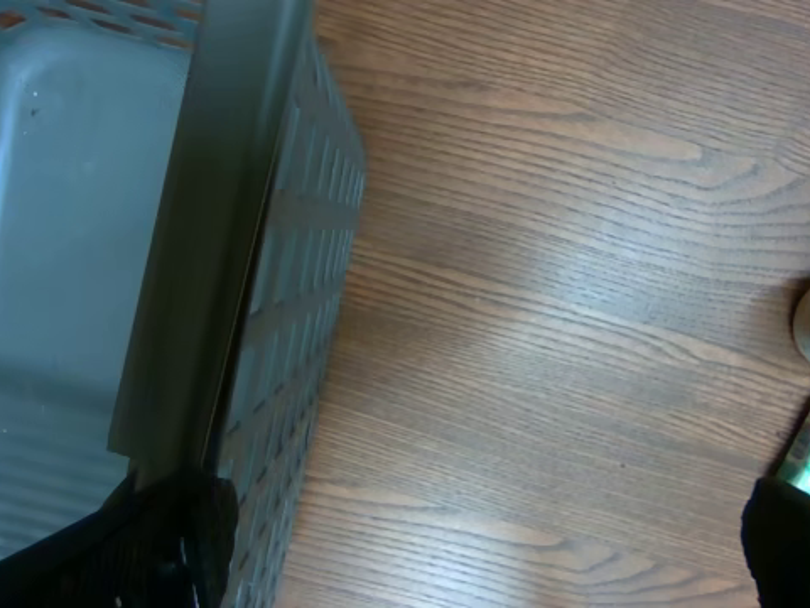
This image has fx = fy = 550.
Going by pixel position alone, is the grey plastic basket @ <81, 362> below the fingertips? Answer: No.
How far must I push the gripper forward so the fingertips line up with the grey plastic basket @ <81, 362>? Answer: Looks like 0.238 m.
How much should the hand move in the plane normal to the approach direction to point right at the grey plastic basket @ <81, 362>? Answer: The gripper should go 0.269 m left and 0.122 m down.
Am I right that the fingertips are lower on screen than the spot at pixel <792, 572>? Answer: No.
